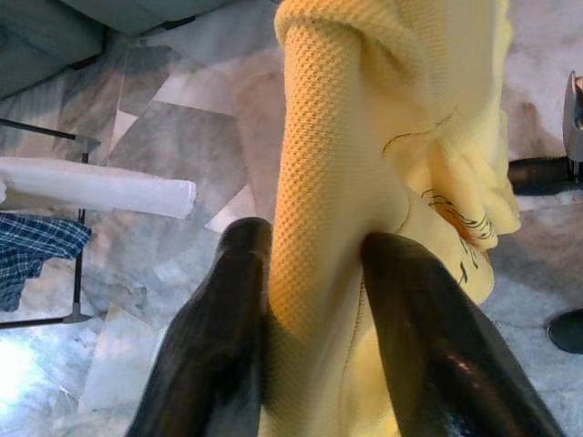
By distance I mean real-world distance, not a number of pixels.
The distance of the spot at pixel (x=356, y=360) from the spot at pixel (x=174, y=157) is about 101 cm.
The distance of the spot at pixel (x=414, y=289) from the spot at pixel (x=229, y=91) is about 100 cm.
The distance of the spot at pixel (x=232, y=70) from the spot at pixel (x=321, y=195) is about 102 cm.
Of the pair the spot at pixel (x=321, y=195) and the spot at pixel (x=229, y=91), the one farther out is the spot at pixel (x=229, y=91).
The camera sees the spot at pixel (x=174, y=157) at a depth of 103 cm.
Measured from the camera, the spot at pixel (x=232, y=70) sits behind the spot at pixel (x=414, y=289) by 92 cm.
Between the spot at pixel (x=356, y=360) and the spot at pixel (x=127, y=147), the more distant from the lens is the spot at pixel (x=127, y=147).
